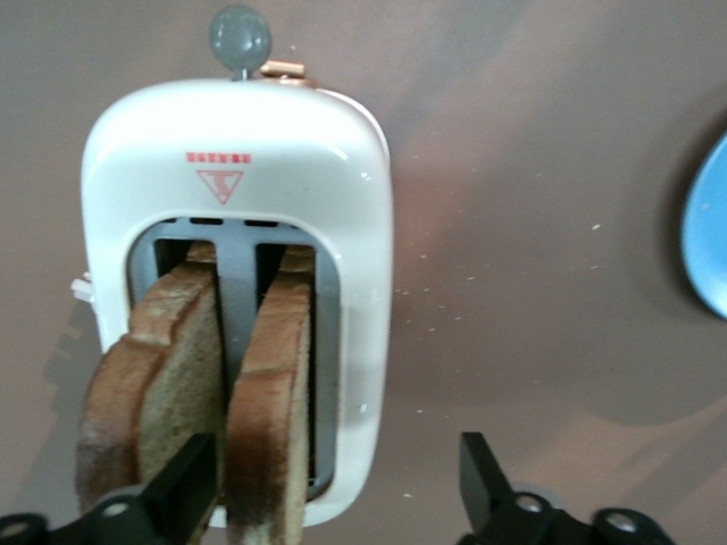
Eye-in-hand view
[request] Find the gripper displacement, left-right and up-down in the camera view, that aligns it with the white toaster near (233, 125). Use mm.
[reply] 39 millimetres left, 118 millimetres up.
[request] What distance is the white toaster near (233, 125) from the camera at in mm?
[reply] 161 millimetres.
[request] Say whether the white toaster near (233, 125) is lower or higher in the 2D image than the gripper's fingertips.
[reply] Higher.
